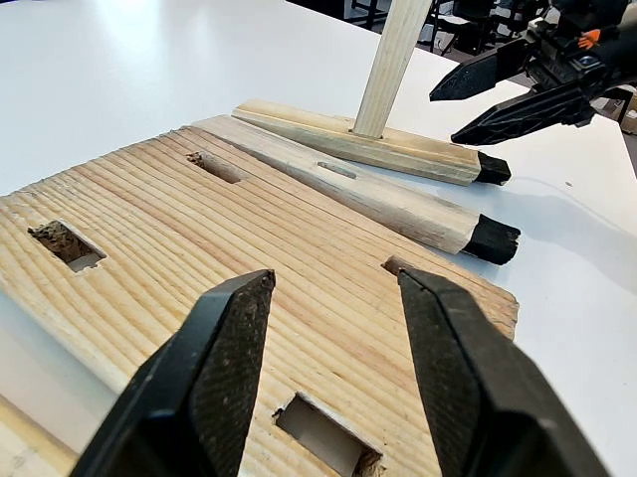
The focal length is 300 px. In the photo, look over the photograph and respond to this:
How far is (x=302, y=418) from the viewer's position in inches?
4.19

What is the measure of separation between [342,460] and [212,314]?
2.80 inches

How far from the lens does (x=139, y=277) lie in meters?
0.129

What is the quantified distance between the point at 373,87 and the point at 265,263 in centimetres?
17.3

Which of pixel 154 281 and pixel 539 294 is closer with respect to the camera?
pixel 154 281

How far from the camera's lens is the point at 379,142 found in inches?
10.03

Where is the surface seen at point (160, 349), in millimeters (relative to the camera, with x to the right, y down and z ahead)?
(-34, 19, 61)

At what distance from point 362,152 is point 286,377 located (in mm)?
202

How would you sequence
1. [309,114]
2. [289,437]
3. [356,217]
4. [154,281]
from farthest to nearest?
[309,114], [356,217], [154,281], [289,437]

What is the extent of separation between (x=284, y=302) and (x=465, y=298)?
0.264 ft

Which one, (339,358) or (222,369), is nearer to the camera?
(222,369)

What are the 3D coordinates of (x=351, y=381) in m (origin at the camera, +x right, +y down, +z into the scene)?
(0.009, 0.047, 0.113)

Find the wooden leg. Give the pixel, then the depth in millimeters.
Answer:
(398, 199), 207 millimeters

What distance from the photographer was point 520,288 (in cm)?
19.9

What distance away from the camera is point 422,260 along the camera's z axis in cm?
16.8

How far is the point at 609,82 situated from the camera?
19.6 cm

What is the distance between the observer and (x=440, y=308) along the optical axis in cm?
6.9

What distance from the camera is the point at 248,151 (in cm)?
21.9
